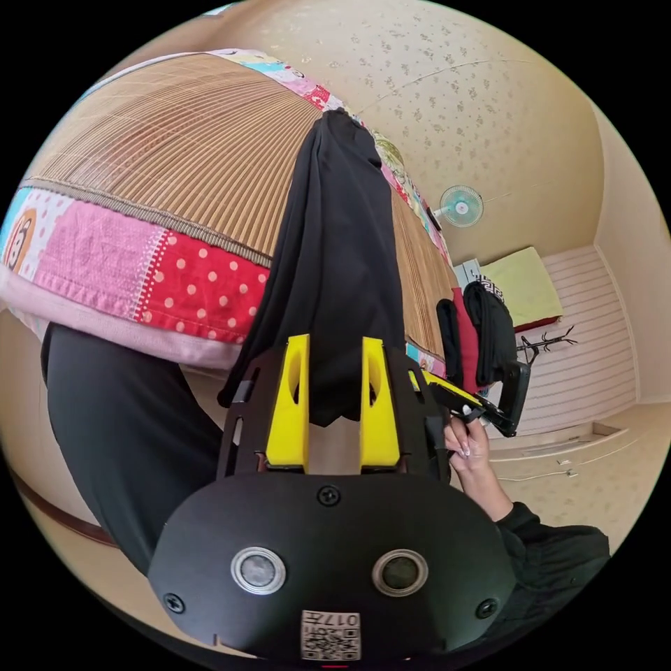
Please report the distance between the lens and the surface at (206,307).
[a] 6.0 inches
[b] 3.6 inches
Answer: [a]
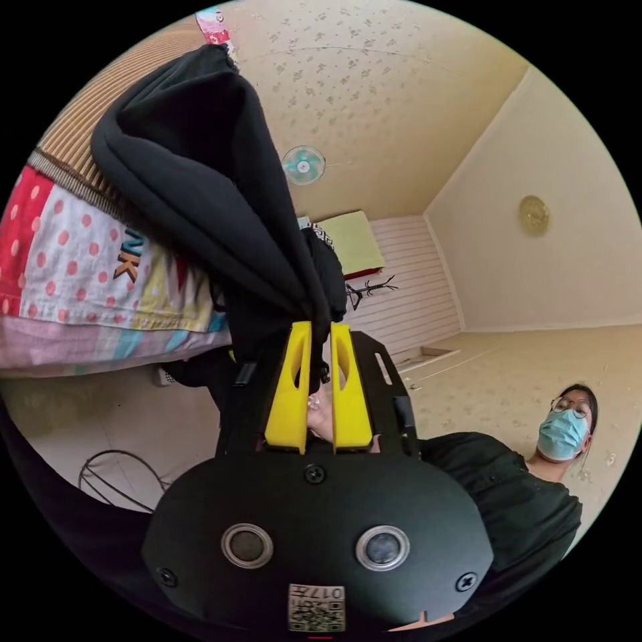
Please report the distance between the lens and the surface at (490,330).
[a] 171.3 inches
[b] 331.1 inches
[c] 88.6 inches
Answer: [c]
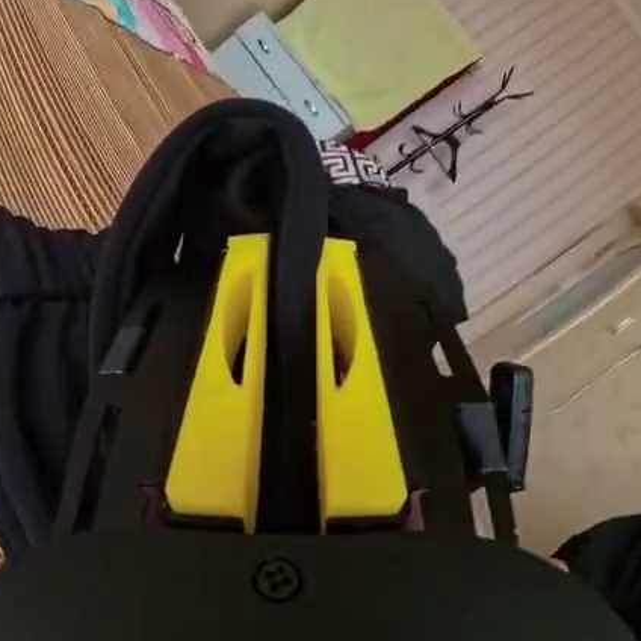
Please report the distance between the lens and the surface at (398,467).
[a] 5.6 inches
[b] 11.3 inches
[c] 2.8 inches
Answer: [c]
